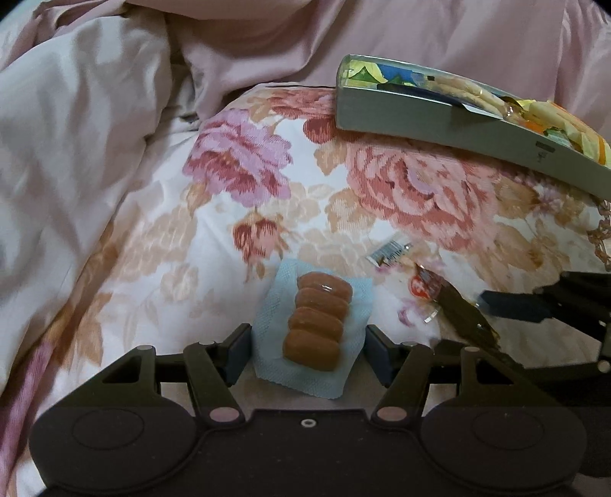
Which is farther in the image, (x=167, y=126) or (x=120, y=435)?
(x=167, y=126)

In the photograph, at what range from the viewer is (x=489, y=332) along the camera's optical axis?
15.7 centimetres

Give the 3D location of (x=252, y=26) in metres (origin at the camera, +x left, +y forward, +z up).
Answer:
(0.070, 0.257, 0.293)

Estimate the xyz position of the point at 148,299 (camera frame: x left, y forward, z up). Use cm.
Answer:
(11.1, 17.5, -2.5)

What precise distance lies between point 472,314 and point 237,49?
381 mm

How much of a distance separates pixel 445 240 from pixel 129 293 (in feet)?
0.805

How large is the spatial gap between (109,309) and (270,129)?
19.1cm

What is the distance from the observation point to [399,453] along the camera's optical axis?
47mm

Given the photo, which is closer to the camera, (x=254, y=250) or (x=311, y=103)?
(x=254, y=250)

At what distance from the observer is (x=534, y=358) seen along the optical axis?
0.147m

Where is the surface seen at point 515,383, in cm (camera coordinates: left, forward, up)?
(-6.0, 6.1, -3.5)

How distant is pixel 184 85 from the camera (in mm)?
281

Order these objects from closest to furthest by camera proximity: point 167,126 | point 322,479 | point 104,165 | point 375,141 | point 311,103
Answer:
point 322,479 → point 104,165 → point 375,141 → point 311,103 → point 167,126

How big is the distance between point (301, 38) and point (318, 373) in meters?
0.421

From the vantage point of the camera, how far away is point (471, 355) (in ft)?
0.277

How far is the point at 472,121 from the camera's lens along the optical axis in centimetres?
16.7

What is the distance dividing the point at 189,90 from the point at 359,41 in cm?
30.1

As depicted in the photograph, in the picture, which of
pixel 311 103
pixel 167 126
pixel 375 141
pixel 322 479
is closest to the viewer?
pixel 322 479

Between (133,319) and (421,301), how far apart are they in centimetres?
19.1

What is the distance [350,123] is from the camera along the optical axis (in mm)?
194

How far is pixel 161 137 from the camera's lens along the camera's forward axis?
0.271 meters

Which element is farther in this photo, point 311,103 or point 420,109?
point 311,103

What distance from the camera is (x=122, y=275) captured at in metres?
0.183
